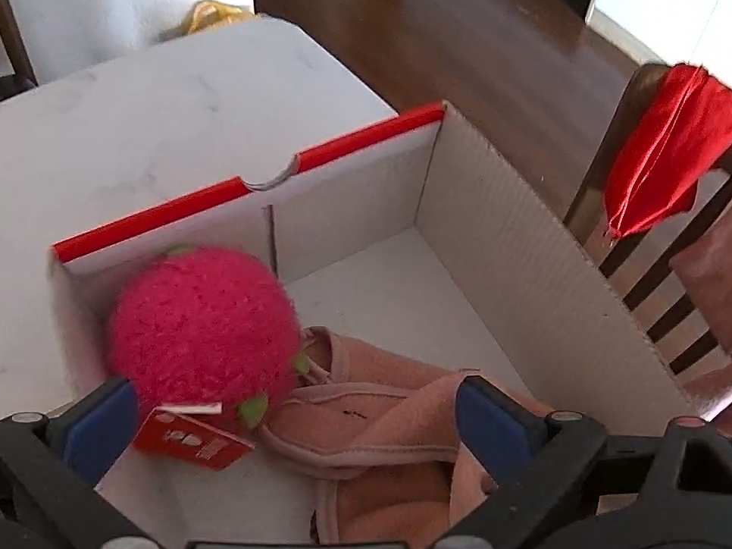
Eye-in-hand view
[request] Jaw opening for the fuzzy pink strawberry plush at (201,324)? No need to be exact. Tell me briefly.
[reply] About 9 centimetres, judging by the image.
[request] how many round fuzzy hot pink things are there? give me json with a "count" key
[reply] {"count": 1}
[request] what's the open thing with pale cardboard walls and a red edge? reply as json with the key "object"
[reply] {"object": "cardboard box"}
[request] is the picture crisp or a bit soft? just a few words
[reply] a bit soft and grainy
